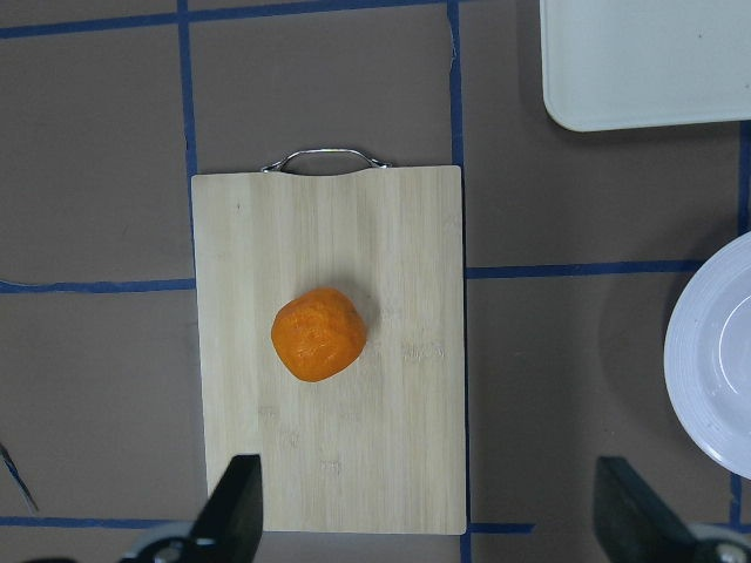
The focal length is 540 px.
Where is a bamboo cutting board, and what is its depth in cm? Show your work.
Position in the image: (353, 469)
Opposite edges: (326, 177), (338, 532)
Apparent size = sqrt((338 - 326)**2 + (532 - 177)**2) = 355 px
True size ~ 32.8 cm
Distance = focal length * true size / apparent size = 540 * 32.8 / 355 = 49.9 cm
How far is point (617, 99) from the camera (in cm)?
46.1
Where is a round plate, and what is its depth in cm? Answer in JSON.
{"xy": [716, 351], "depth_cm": 46.1}
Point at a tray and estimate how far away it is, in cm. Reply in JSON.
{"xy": [645, 70], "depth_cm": 45.7}
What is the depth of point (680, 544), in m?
0.111
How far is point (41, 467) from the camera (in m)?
0.544
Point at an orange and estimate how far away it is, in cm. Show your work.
Position in the image: (317, 334)
Opposite edges: (280, 358), (357, 310)
Apparent size = sqrt((357 - 280)**2 + (358 - 310)**2) = 91 px
True size ~ 7.3 cm
Distance = focal length * true size / apparent size = 540 * 7.3 / 91 = 43.3 cm
